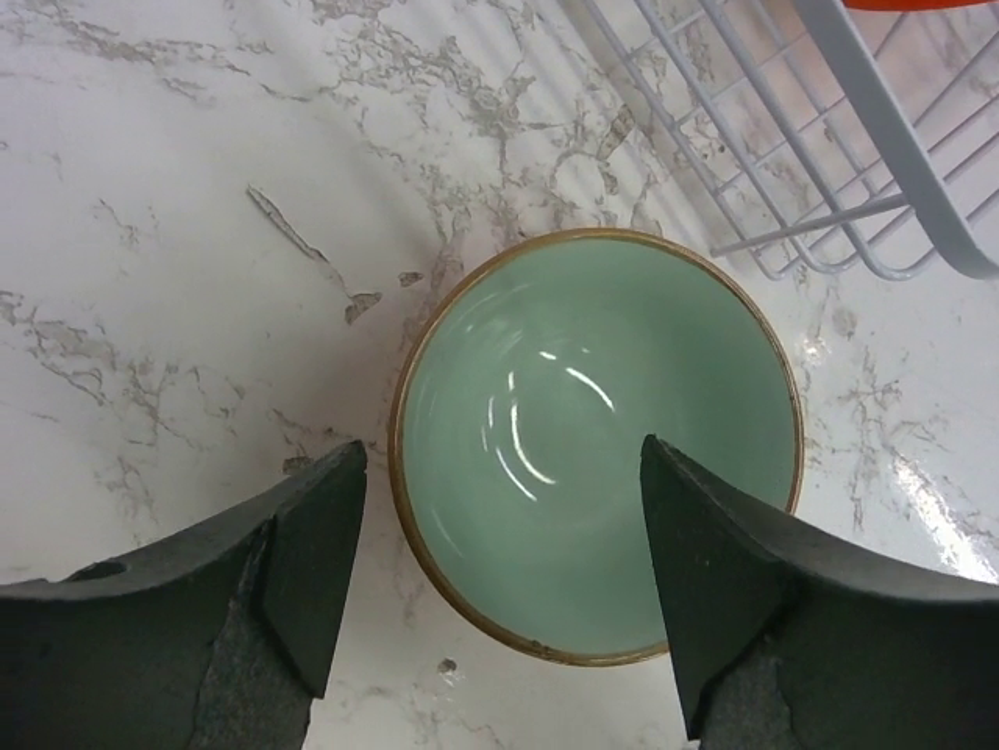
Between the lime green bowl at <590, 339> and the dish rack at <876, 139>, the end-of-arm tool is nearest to the lime green bowl.
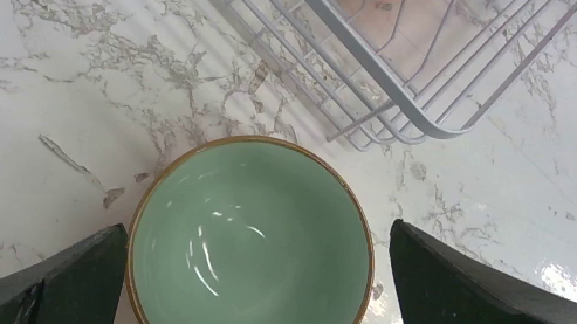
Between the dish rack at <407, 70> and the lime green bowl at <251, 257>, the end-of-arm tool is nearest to the lime green bowl.
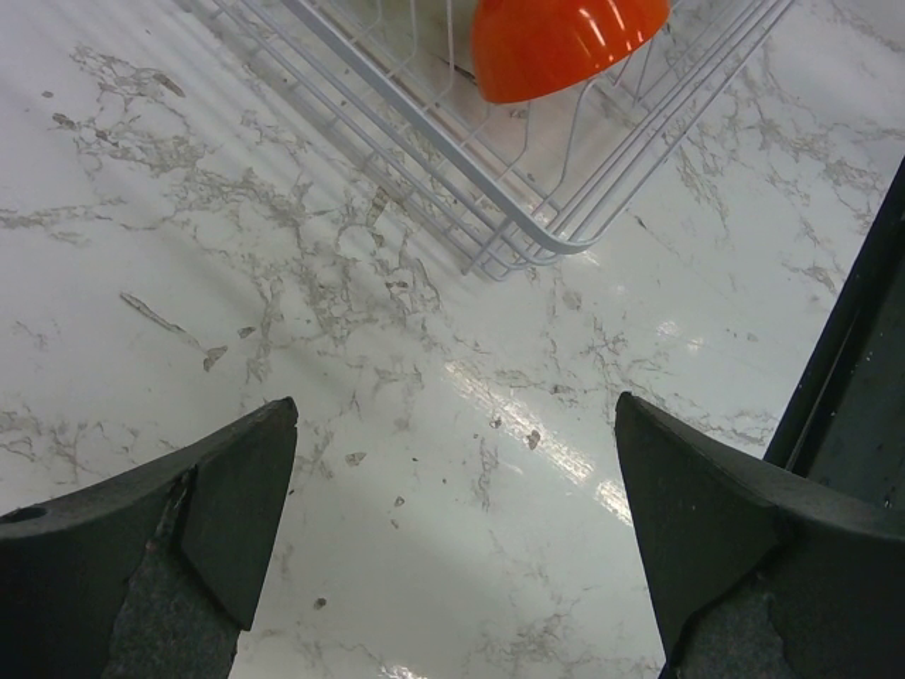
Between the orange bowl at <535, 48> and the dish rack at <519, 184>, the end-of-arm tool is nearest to the orange bowl.
